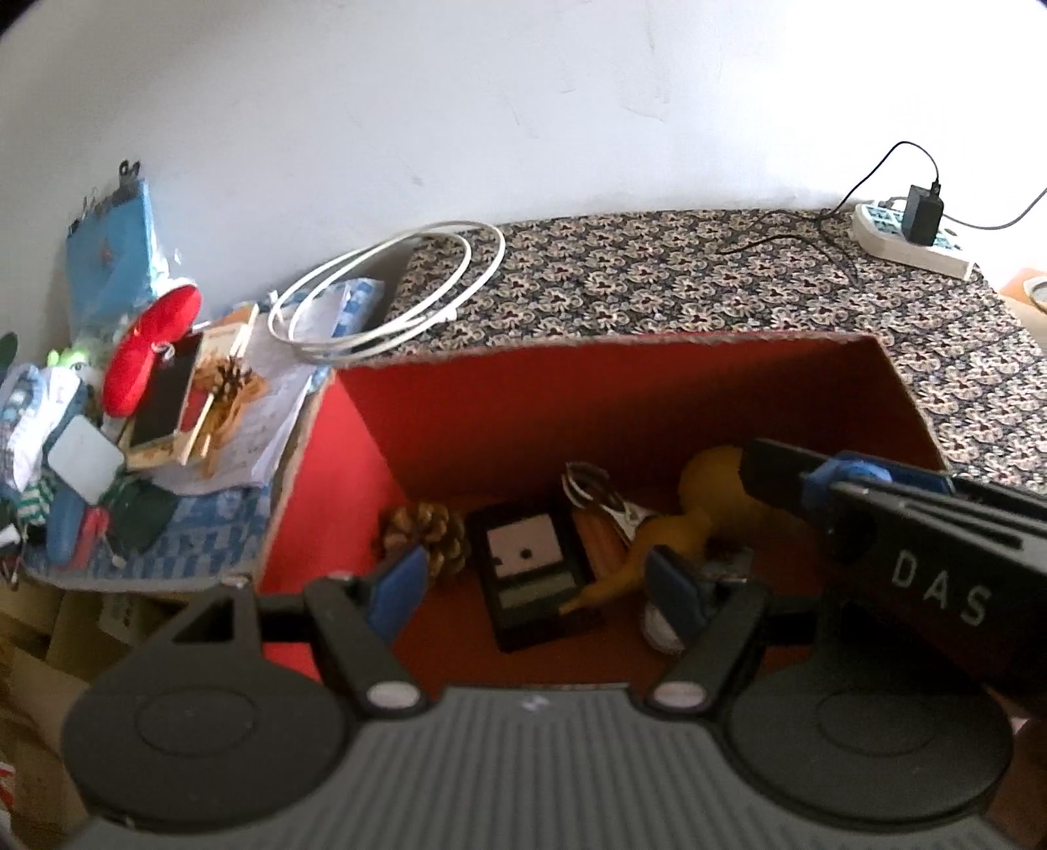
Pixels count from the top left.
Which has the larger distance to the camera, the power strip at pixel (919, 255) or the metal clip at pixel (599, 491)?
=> power strip
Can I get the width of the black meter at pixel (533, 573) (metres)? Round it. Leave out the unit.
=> 0.06
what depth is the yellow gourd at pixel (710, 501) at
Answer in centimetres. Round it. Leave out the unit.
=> 25
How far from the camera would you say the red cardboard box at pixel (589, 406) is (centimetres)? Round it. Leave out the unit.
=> 26
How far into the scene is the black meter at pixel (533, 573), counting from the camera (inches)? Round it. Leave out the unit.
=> 10
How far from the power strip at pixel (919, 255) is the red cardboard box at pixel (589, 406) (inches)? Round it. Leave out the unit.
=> 19
